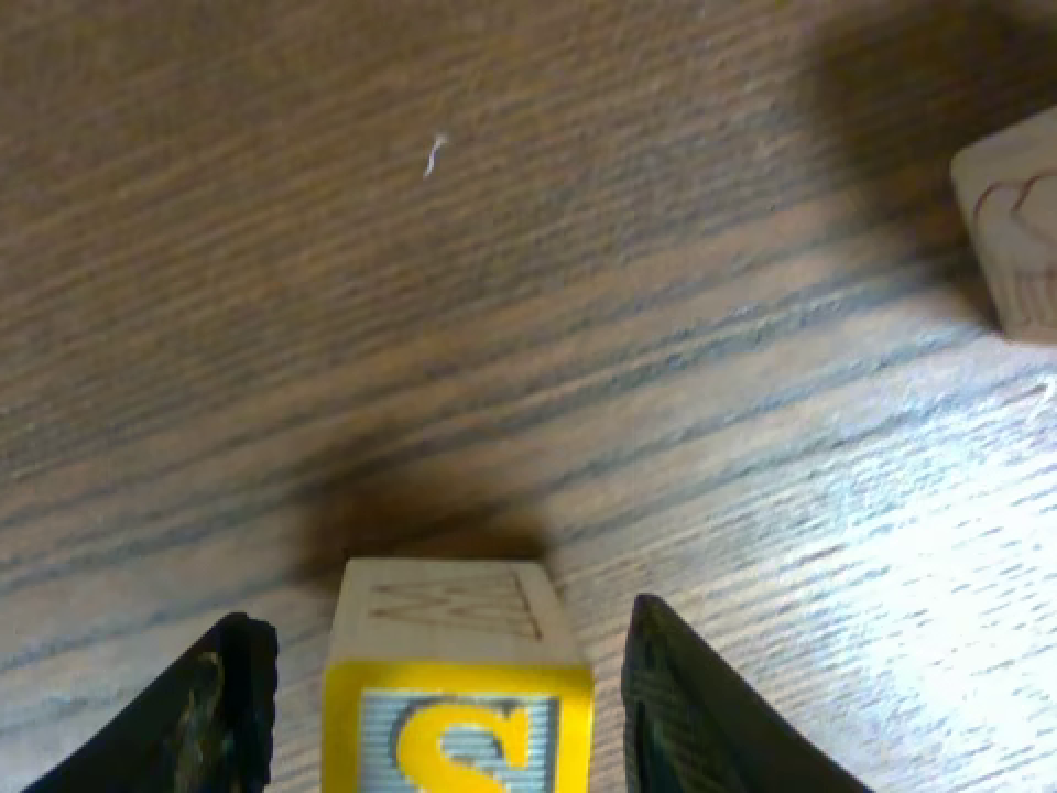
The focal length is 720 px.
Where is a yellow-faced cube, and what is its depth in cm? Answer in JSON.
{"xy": [459, 681], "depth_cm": 7.7}
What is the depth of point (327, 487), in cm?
10.7
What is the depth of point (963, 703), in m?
0.112
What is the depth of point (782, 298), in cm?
10.4
